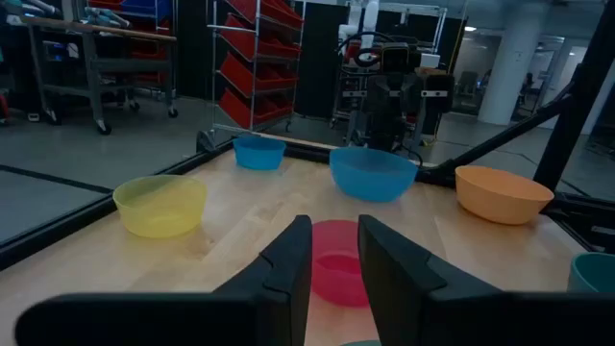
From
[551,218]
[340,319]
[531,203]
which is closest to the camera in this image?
[340,319]

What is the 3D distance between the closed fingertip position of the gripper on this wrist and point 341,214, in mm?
427

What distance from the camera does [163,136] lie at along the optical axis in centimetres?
329.3

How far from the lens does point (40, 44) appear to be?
3027 mm

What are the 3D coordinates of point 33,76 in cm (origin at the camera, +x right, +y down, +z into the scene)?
(-279.4, -100.6, 311.1)

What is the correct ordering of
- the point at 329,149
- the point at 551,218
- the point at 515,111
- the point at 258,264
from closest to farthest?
1. the point at 258,264
2. the point at 551,218
3. the point at 329,149
4. the point at 515,111

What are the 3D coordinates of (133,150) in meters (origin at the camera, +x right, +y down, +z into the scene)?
(-1.609, -0.233, 2.816)

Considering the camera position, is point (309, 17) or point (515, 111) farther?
point (515, 111)

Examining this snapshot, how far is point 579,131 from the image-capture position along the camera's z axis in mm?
659

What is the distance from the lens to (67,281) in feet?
1.039

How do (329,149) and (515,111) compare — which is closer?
(329,149)

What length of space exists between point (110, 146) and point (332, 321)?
10.325 feet

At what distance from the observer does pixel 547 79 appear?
4774 mm

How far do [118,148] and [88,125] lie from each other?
0.894 metres

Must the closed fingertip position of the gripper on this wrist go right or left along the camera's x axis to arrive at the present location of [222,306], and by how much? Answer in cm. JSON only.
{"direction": "left", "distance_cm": 2.0}

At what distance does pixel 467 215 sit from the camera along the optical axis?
0.590m

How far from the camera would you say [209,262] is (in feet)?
1.224

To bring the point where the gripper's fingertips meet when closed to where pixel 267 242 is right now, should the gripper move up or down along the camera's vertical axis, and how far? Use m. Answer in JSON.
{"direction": "down", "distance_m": 0.072}

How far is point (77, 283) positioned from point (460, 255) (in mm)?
480

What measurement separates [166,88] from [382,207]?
13.583ft

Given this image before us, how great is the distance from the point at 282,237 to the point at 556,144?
0.821m

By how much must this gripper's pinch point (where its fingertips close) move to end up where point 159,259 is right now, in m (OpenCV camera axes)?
(-0.188, 0.080, 0.256)

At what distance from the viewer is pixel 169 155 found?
2.798 meters

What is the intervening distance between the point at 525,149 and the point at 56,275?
5319 mm

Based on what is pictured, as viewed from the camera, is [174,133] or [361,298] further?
[174,133]

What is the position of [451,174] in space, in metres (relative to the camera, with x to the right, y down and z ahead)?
(0.336, -0.004, 0.737)

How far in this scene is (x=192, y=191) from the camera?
479 mm
